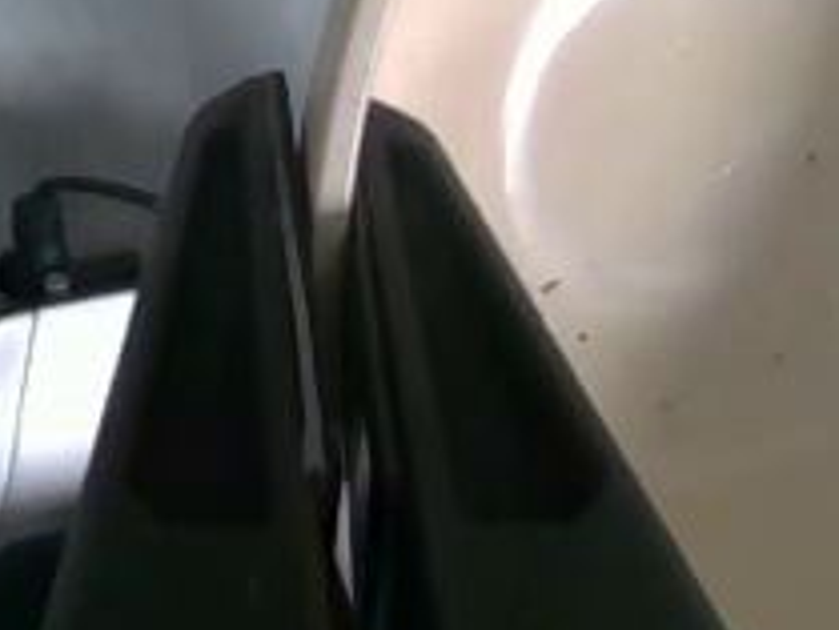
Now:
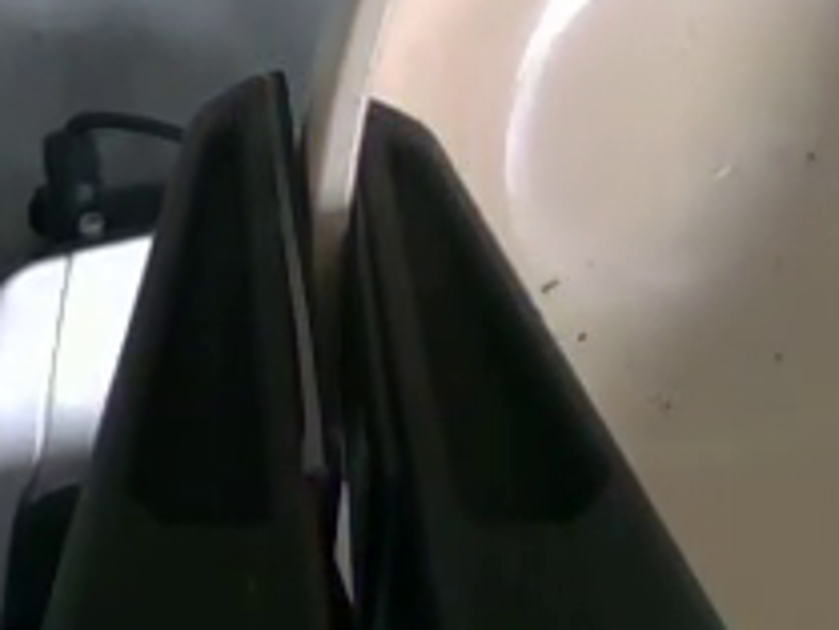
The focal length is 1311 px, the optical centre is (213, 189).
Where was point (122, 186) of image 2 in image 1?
[85, 253]
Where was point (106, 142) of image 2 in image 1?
[72, 206]
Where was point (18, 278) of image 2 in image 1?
out of view
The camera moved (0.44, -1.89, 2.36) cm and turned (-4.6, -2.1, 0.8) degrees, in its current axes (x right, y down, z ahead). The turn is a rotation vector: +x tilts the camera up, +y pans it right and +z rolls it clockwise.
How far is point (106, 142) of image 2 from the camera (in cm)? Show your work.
Same point in image 1: (72, 206)
Lens distortion: small
Without the rotation = (72, 206) rotated by (4.6, 2.1, -0.8) degrees = (120, 102)
Parallax in y = 102 − 142 = -40 px
Pixels from centre = 102 − 189 = -87 px
Depth = (focal length × move down − pixels from centre × move ahead) / parallax = (1311 × (-1.89) − (-87) × 2.36) / (-40) = (-2477.79 − (-205.32)) / (-40) = -2272.47 / (-40) = 56.8 cm
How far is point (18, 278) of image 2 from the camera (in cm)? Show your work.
Same point in image 1: out of view, so can't triangulate
Depth by eye ≈ 52.4 cm
